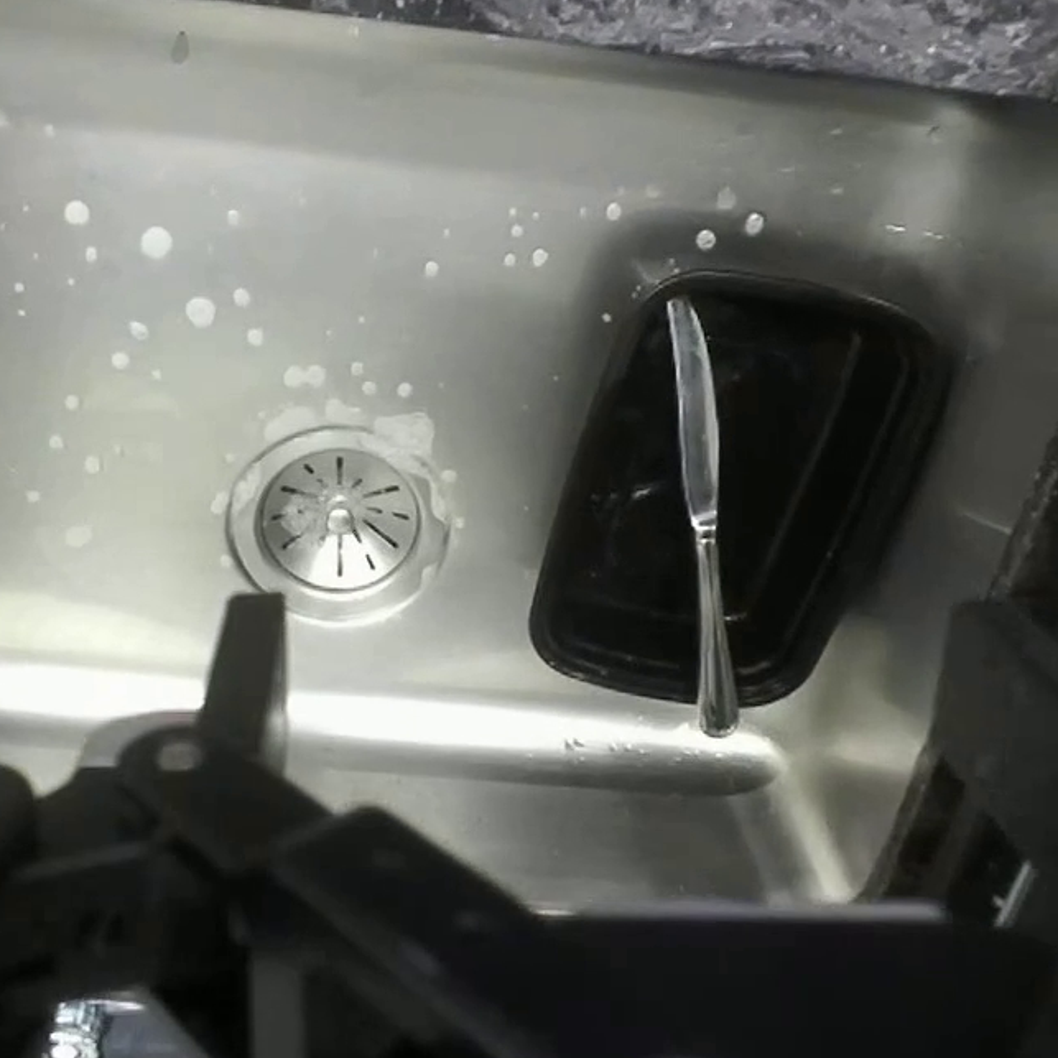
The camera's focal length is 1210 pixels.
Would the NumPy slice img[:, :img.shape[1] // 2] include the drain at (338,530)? yes
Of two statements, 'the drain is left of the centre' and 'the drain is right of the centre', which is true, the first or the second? the first
